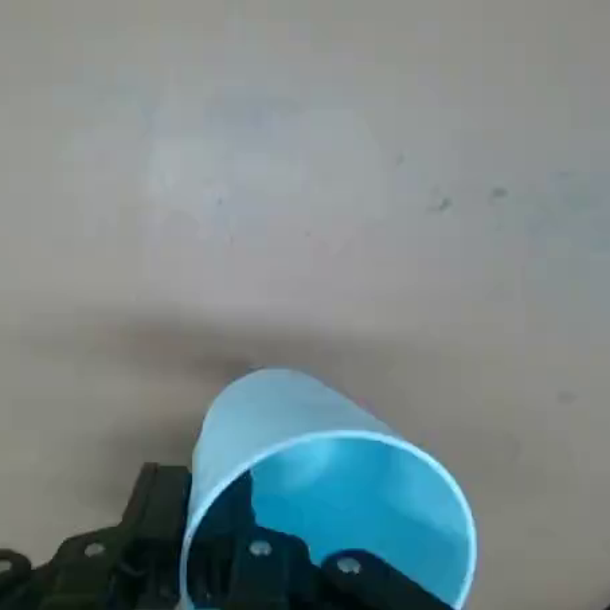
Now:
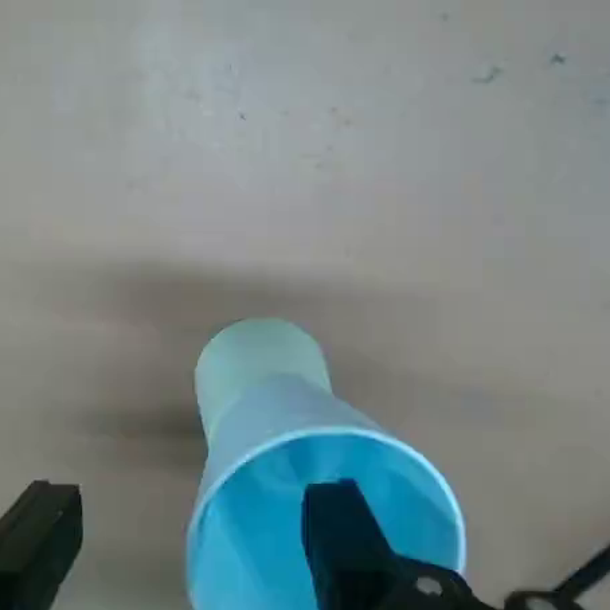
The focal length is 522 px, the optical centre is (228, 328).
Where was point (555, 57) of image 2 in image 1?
[496, 192]
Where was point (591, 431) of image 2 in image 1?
[556, 513]
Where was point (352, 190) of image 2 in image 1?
[328, 298]
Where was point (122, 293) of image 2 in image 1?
[129, 385]
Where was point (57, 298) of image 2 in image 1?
[73, 389]
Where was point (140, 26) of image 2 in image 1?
[149, 167]
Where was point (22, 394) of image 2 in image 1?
[39, 472]
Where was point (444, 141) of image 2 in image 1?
[406, 258]
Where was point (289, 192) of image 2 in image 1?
[273, 301]
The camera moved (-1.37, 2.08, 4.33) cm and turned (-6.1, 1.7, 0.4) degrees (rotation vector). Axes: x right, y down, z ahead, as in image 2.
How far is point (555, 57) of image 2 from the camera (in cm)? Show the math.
In image 1: (496, 192)
Lens distortion: small
Corrected for the turn = (496, 192) rotated by (6.1, -1.7, -0.4) degrees = (484, 131)
Parallax in y = 131 − 57 = 74 px
Pixels from centre = 131 − 328 = -197 px
Depth = (focal length × move down − pixels from centre × move ahead) ÷ parallax = (522 × 2.08 − (-197) × 4.33) ÷ 74 = (1085.76 − (-853.01)) ÷ 74 = 1938.77 ÷ 74 = 26.2 cm
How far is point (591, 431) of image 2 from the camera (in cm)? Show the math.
In image 1: (556, 513)
Lens distortion: small
Corrected for the turn = (556, 513) rotated by (6.1, -1.7, -0.4) degrees = (526, 448)
Parallax in x = 526 − 591 = -65 px
Pixels from centre = 526 − 228 = 298 px
Depth = (focal length × move right − pixels from centre × move ahead) ÷ parallax = (522 × (-1.37) − 298 × 4.33) ÷ (-65) = (-715.14 − 1290.34) ÷ (-65) = -2005.48 ÷ (-65) = 30.9 cm
